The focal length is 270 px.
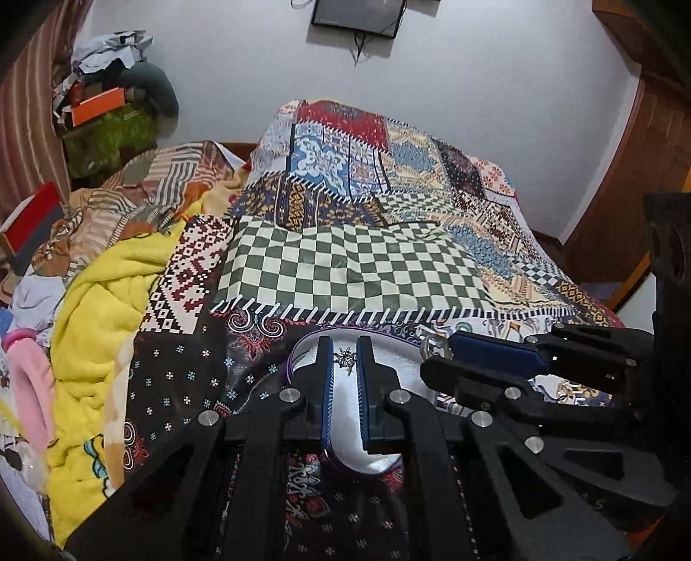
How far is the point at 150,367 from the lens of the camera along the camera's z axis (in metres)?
0.153

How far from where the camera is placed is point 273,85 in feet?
3.453

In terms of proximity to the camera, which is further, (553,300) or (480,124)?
(480,124)

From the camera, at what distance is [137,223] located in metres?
0.456

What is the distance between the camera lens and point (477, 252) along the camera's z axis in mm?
303

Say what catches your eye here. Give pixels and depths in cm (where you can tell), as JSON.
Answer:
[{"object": "small dark star-shaped ornament", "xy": [346, 358], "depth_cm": 16.9}, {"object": "yellow blanket", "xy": [99, 311]}]

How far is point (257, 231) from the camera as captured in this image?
0.243m

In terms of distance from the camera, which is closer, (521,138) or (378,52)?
(378,52)

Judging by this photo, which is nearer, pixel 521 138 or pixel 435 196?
pixel 435 196

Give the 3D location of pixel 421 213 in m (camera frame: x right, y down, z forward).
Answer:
(0.118, -0.101, 0.398)

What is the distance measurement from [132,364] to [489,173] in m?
0.896

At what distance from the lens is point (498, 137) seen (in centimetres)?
125.6

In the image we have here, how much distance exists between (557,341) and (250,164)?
1.973 ft

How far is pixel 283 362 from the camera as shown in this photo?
0.585 ft

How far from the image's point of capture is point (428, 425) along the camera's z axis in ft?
0.212

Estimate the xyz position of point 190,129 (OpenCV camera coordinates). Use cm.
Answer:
(-89.3, -85.1, 115.3)

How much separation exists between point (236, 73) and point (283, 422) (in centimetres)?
151.2

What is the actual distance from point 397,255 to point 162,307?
0.227 metres
